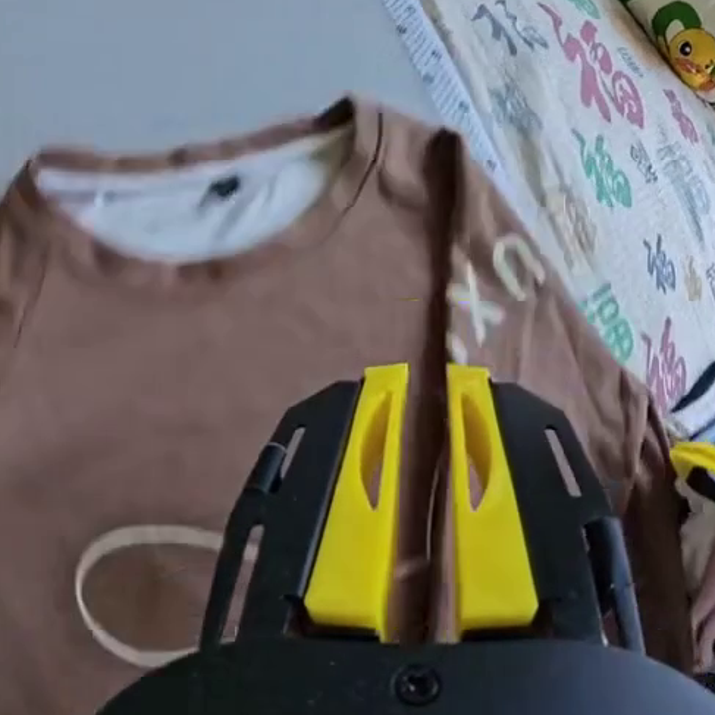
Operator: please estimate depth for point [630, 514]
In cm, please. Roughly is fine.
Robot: 28
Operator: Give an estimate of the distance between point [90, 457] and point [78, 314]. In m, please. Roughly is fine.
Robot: 0.07
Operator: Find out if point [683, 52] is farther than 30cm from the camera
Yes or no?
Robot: Yes
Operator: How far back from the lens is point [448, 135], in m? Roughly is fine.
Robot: 0.27
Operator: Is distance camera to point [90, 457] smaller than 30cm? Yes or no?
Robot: Yes
